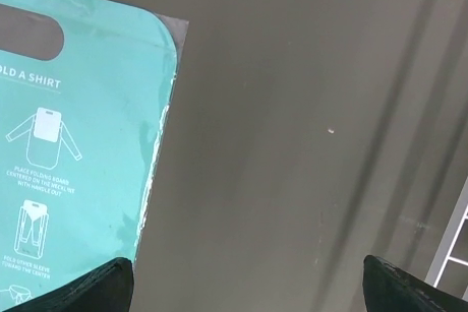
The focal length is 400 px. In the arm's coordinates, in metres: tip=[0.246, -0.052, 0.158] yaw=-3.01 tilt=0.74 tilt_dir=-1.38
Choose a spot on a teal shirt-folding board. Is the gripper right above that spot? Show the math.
Teal shirt-folding board: pixel (36, 150)
Where the gripper would land: (258, 215)
Offset right in the picture: about -0.168 m
Offset up in the picture: about 0.048 m
Picture right, in the arm's axes = (cos(yaw), sin(yaw)) = (cos(-3.01), sin(-3.01)) = (-0.991, -0.131)
Picture up, in the arm's axes = (-sin(yaw), cos(yaw)) = (0.131, -0.991)
Move = offset right * picture right + offset up * picture up = -0.168 * (-0.991, -0.131) + 0.048 * (0.131, -0.991) = (0.173, -0.026) m
Target = tip + move = (0.246, -0.052) + (0.173, -0.026) = (0.419, -0.078) m
Length of the move = sqrt(0.173^2 + (-0.026)^2) = 0.175 m
Lined up (within 0.02 m)? 0.175 >= 0.02, so no
